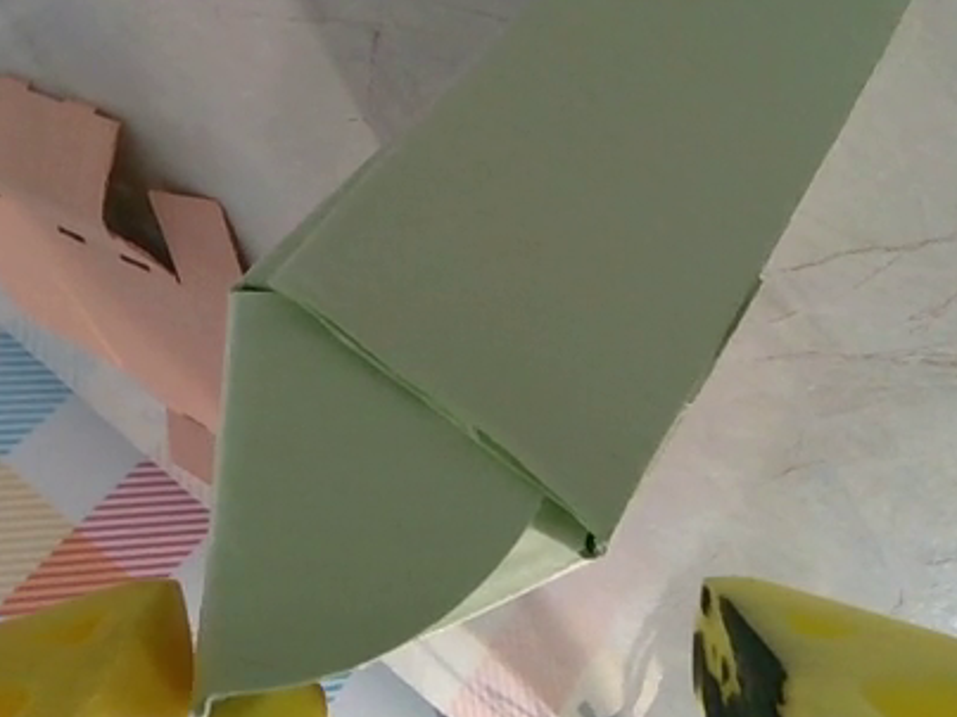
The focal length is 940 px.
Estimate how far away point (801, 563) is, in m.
0.265
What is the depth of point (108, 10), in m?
0.292
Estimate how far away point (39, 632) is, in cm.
7.8
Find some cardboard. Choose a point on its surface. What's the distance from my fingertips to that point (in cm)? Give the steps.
Where the fingertips would meet: at (438, 627), depth ≈ 9.3 cm
Cardboard: at (469, 354), depth ≈ 9.1 cm
Forward = object depth - fingertip depth = 9.1 - 9.3 = -0.2 cm
Right of the fingertips ≈ 0.3 cm
Down from the fingertips ≈ -2.7 cm
Distance = sqrt(forward^2 + right^2 + down^2) = sqrt((-0.2)^2 + 0.3^2 + (-2.7)^2) = 2.7 cm
